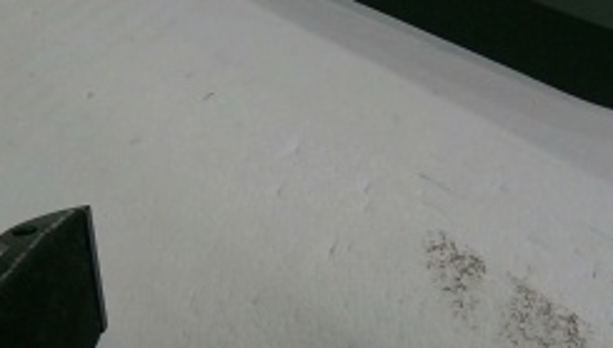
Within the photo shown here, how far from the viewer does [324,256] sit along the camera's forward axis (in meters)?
0.160

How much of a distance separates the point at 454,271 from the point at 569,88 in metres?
0.098

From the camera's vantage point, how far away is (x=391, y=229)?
16.8 cm

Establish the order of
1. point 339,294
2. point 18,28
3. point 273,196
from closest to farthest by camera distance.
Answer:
1. point 339,294
2. point 273,196
3. point 18,28

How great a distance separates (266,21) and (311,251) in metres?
0.119

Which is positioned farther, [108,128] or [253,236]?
[108,128]

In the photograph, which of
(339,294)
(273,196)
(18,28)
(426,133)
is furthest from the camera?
(18,28)

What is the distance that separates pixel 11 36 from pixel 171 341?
0.158m

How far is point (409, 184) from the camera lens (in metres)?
0.180

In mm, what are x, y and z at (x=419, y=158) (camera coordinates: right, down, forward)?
(38, -5, 187)

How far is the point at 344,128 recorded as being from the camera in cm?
19.6

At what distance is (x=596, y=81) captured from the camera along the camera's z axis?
0.202 meters

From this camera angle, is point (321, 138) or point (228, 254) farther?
point (321, 138)

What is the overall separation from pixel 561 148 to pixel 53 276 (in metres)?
0.173

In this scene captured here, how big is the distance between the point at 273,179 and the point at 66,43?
11.3 cm

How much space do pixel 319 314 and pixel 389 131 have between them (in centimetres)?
7.6

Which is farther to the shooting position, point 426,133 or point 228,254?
point 426,133

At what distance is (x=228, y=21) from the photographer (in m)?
0.237

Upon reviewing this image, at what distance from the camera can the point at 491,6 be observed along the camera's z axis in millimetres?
211

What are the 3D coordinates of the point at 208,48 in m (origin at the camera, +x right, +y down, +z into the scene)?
(-0.040, -0.051, 0.224)

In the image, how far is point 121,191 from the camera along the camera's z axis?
174mm

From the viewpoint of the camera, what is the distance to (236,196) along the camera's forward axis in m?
0.174

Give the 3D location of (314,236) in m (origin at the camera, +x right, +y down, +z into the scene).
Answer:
(0.002, 0.019, 0.165)
